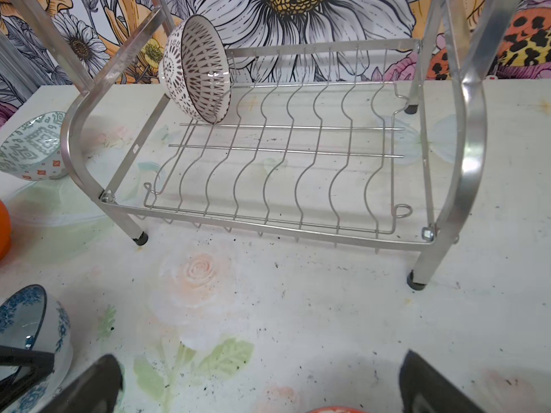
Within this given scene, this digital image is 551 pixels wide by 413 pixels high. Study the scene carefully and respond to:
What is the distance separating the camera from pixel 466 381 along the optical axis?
23.1cm

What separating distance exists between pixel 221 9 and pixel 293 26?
112mm

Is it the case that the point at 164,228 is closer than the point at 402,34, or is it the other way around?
the point at 164,228

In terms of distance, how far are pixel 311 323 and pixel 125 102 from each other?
19.50 inches

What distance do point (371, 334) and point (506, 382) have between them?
9.8cm

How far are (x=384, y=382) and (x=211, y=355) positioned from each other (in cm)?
15.2

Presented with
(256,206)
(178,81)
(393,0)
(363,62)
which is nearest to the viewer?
(178,81)

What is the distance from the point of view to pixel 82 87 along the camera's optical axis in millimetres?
252

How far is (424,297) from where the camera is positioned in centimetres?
26.7

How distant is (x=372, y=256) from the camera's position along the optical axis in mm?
294

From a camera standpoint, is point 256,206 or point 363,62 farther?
point 363,62

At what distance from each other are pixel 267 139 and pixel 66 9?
17.30 inches

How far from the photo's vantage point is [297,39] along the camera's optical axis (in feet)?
1.44

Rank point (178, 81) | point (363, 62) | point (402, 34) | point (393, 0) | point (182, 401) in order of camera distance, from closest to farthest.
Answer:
point (182, 401) → point (178, 81) → point (393, 0) → point (402, 34) → point (363, 62)

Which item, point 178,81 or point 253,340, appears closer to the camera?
point 253,340

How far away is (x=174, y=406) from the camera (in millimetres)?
245

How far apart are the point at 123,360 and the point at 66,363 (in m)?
0.05

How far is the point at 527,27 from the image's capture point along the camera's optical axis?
0.37 metres

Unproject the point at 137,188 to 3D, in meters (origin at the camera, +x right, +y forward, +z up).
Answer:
(-0.199, 0.394, 0.023)

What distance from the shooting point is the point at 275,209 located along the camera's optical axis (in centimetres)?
34.1

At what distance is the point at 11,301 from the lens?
26.4 centimetres

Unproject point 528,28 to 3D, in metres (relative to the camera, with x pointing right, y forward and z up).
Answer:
(0.311, 0.372, 0.206)

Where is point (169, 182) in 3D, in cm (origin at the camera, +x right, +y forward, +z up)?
(-15.1, 39.0, 3.1)
